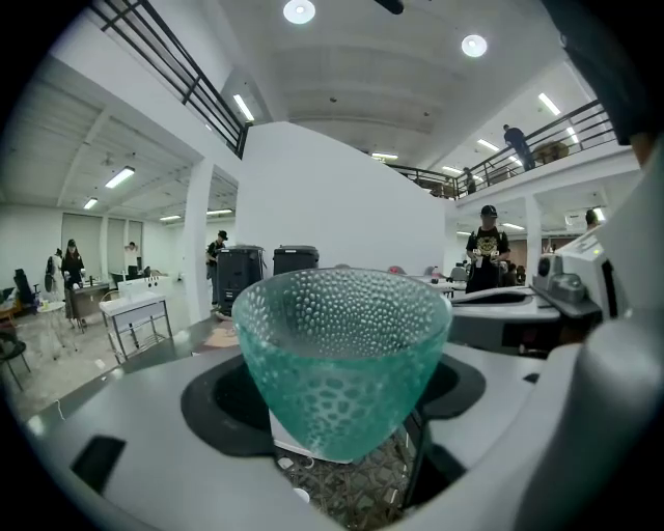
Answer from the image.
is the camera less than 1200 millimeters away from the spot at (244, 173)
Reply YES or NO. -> NO.
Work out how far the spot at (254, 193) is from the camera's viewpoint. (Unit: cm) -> 248.4 centimeters.
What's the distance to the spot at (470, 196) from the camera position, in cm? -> 337.0 centimeters.
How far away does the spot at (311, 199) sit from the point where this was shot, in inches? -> 99.2 inches.
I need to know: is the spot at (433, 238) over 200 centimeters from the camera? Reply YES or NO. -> YES.
